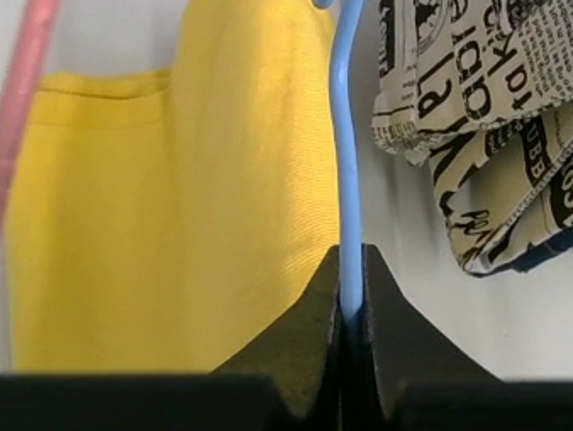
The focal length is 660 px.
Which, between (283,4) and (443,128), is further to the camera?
(443,128)

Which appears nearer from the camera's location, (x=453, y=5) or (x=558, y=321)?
(x=453, y=5)

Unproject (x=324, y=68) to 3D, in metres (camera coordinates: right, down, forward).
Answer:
(0.015, -0.058, 0.257)

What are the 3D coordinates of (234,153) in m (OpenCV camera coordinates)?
(-0.019, -0.024, 0.256)

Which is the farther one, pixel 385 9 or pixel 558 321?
pixel 558 321

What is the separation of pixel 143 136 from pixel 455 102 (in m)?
0.191

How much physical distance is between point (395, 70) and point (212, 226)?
178 millimetres

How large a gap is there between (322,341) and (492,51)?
254mm

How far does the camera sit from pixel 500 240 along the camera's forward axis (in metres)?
0.353

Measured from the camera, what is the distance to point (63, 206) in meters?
0.393

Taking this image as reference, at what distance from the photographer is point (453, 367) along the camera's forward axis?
8.3 cm

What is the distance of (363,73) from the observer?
47.9 centimetres

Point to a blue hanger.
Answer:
(343, 78)

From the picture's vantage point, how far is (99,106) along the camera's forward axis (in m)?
0.415

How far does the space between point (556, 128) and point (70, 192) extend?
27.1 centimetres

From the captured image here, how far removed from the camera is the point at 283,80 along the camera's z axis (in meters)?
0.248

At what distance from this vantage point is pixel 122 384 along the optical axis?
37mm

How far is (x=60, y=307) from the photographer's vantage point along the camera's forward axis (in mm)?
376
